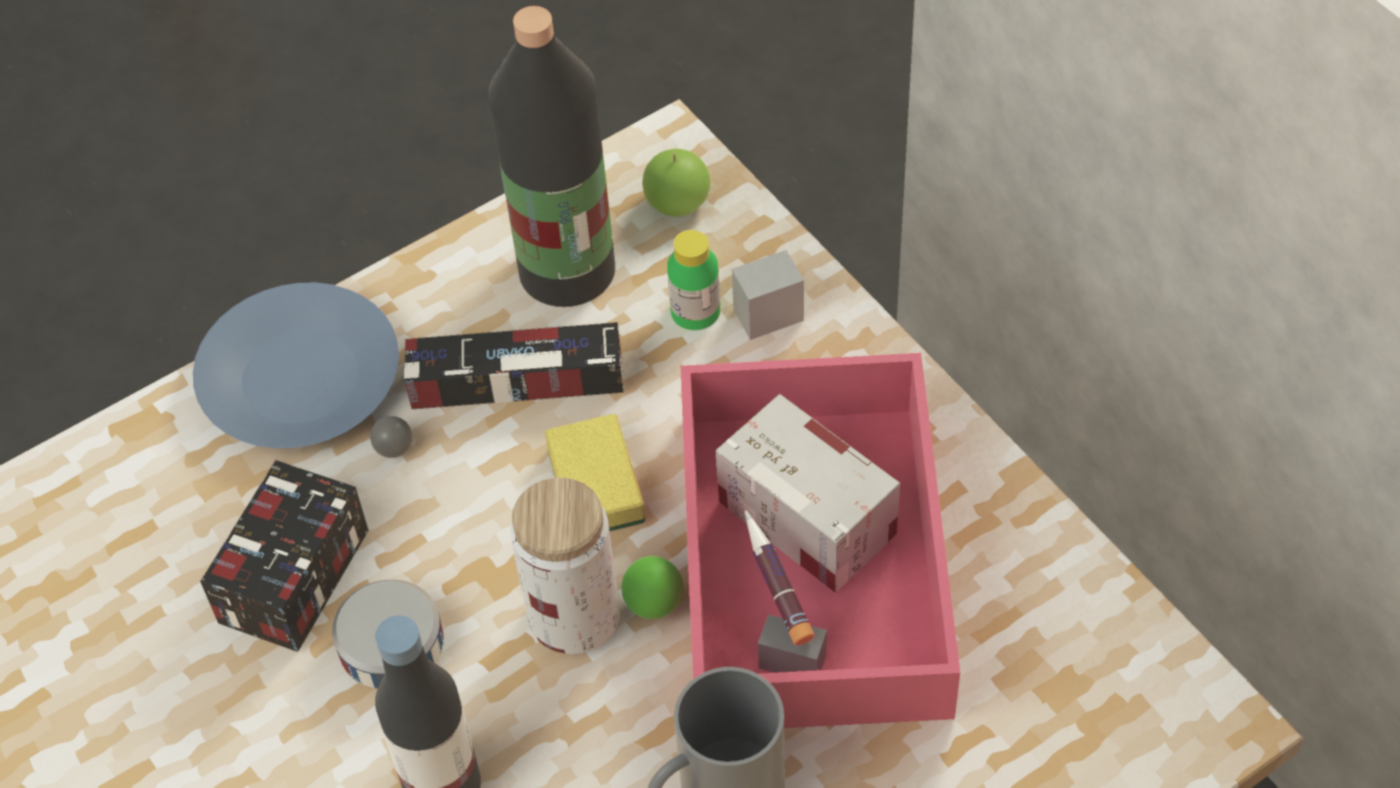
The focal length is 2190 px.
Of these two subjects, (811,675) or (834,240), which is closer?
(811,675)

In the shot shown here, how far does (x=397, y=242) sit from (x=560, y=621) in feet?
4.393

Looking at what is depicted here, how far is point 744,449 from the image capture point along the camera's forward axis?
1.755 m

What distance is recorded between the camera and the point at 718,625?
5.741 ft

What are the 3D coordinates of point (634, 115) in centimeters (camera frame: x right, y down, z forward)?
(-9.2, -39.0, 306.4)

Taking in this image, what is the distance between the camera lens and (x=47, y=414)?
9.180 ft

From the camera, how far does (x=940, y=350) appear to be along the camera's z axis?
260.5cm

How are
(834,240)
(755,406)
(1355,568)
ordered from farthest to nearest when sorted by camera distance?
(834,240)
(1355,568)
(755,406)

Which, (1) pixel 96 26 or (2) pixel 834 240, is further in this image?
(1) pixel 96 26

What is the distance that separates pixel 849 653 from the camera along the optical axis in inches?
68.13

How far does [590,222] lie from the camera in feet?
6.148

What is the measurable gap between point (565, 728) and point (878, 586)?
0.909ft

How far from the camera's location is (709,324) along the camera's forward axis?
1928mm

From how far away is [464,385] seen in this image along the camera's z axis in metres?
1.866

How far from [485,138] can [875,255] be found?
1.898 ft

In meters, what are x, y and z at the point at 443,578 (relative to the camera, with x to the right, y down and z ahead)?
(-0.210, 0.151, 1.789)

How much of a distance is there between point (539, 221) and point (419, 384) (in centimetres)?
17.2
